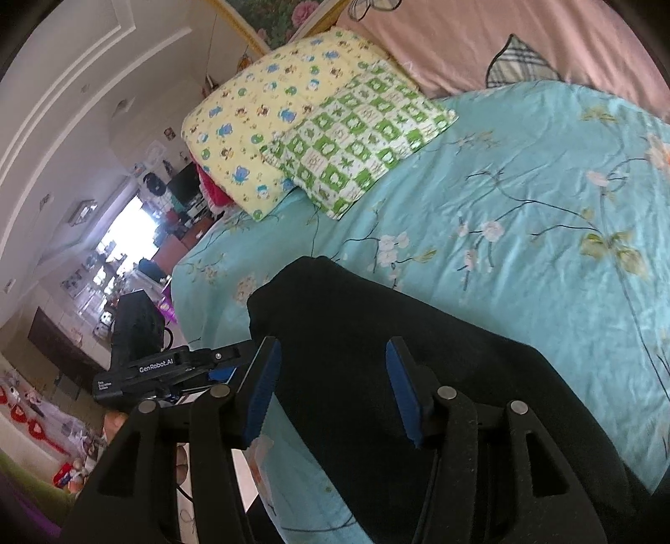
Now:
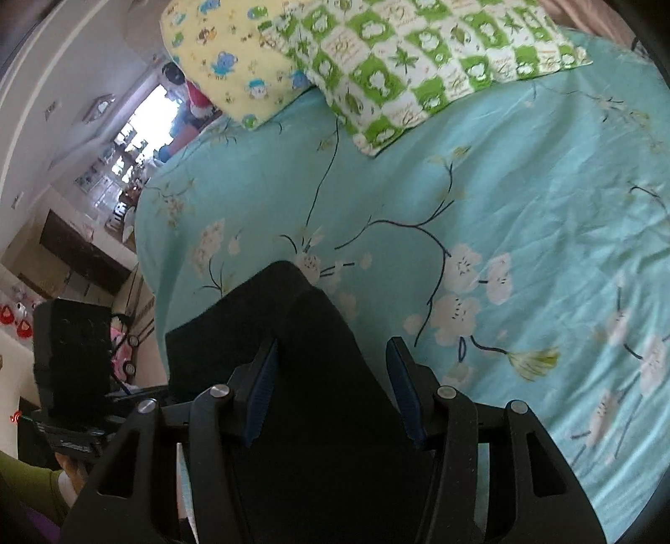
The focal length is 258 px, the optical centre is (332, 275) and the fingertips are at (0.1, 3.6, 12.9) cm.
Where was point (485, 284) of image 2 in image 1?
[397, 244]
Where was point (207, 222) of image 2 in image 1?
[241, 277]
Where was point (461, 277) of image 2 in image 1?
[386, 245]
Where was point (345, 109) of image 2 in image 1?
[319, 197]
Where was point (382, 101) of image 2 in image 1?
[339, 189]
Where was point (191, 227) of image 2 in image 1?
[226, 283]
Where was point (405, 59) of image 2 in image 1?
[347, 163]
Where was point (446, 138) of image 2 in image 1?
[373, 198]
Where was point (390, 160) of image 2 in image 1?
[347, 219]
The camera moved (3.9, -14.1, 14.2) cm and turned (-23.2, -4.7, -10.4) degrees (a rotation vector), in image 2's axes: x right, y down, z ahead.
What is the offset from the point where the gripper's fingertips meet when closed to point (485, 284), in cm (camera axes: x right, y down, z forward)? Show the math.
In image 1: (397, 244)
Lens distortion: large, but it mostly cancels out here
With the camera's turn undone = (397, 244) rotated by (23.2, 4.7, 10.4) degrees = (447, 141)
Disparity in y = 141 - 284 = -143 px
Pixels from centre = 141 - 275 = -134 px
Depth = (focal length * move down - pixels from centre * move ahead) / disparity = (258 * (-14.1) - (-134) * 14.2) / (-143) = (-3637.8 - (-1902.8)) / (-143) = -1735 / (-143) = 12.1 cm
Right of the camera: about 8.2 cm
Down from the camera: about 0.5 cm
From the fingertips = (right, down, depth) - fingertips = (8.2, 0.5, 12.1) - (0.1, 3.6, 12.9) = (8.1, -3.1, -0.8) cm
Between the fingers? no
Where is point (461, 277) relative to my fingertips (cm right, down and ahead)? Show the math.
In image 1: (386, 245)
Lens distortion: small
With the camera's turn undone = (386, 245) rotated by (23.2, 4.7, 10.4) degrees = (434, 140)
Disparity in y = 140 - 277 = -137 px
Pixels from centre = 140 - 275 = -135 px
Depth = (focal length * move down - pixels from centre * move ahead) / disparity = (258 * (-14.1) - (-135) * 14.2) / (-137) = (-3637.8 - (-1917)) / (-137) = -1720.8 / (-137) = 12.6 cm
Right of the camera: about 6.9 cm
Down from the camera: about 0.1 cm
From the fingertips = (right, down, depth) - fingertips = (6.9, 0.1, 12.6) - (0.1, 3.6, 12.9) = (6.8, -3.5, -0.3) cm
Between the fingers? no
